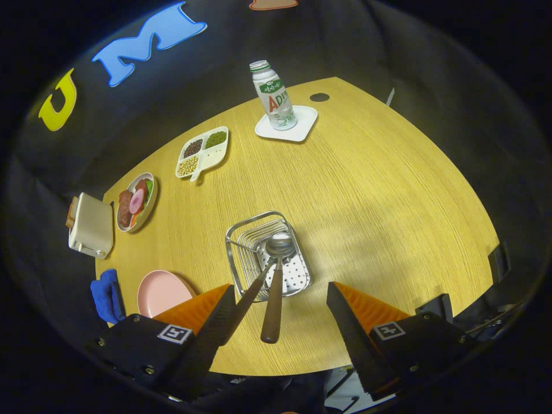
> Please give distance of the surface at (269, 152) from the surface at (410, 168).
0.283 m
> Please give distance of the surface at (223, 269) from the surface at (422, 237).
0.325 m
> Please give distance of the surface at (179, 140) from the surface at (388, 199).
0.659 m
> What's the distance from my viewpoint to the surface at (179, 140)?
0.569 m
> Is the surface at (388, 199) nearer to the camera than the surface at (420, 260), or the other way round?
The surface at (420, 260)
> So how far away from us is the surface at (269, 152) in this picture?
0.386 m
